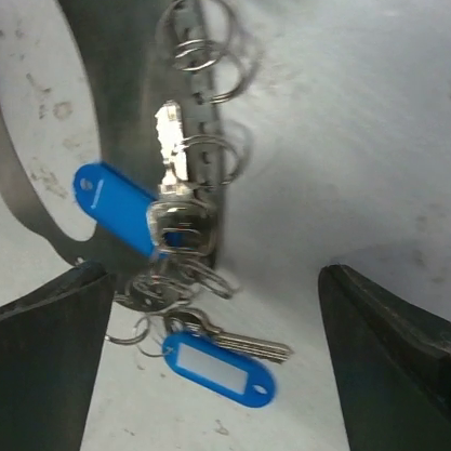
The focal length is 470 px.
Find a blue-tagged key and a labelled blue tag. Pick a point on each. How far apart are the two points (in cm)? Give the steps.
Blue-tagged key: pixel (233, 374), depth ≈ 18.5 cm
Labelled blue tag: pixel (115, 201), depth ≈ 17.6 cm
Offset across the image ≈ 8.1 cm
Depth offset = 18.5 - 17.6 = 0.9 cm
Distance = √(offset across the image² + depth offset²) = √(8.1² + 0.9²) = 8.1 cm
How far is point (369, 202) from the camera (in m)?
0.137
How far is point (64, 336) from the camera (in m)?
0.107
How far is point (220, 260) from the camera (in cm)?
16.9
